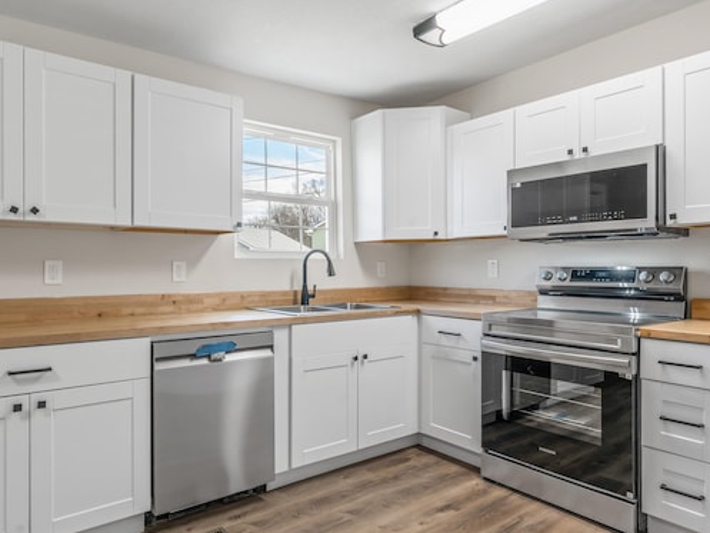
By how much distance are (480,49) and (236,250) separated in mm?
1907

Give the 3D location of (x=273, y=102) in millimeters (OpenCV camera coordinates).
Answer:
(-554, -1106, 3339)

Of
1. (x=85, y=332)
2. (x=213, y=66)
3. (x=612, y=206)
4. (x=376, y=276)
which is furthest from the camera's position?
(x=376, y=276)

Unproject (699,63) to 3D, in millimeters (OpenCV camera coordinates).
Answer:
(1519, -897, 2338)

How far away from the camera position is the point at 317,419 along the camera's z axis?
2717 millimetres

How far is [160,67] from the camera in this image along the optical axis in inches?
113

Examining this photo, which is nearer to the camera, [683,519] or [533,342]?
[683,519]

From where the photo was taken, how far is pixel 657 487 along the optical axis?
217 centimetres

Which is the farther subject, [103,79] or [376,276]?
[376,276]

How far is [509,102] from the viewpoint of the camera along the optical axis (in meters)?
3.41

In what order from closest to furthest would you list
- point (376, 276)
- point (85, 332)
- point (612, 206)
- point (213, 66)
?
1. point (85, 332)
2. point (612, 206)
3. point (213, 66)
4. point (376, 276)

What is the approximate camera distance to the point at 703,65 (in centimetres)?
232

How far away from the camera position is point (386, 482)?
107 inches

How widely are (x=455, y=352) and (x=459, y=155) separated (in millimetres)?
1293

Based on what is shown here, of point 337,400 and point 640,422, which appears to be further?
point 337,400

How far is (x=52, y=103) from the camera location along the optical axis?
7.09 feet

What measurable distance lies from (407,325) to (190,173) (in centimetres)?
158

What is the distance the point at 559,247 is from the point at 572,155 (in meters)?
0.60

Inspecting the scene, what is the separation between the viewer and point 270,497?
98.2 inches

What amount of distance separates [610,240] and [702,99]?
802mm

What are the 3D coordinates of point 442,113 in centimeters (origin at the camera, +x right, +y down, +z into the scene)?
(58, -102, 340)

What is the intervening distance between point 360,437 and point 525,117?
6.89ft

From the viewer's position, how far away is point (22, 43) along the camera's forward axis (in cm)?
242
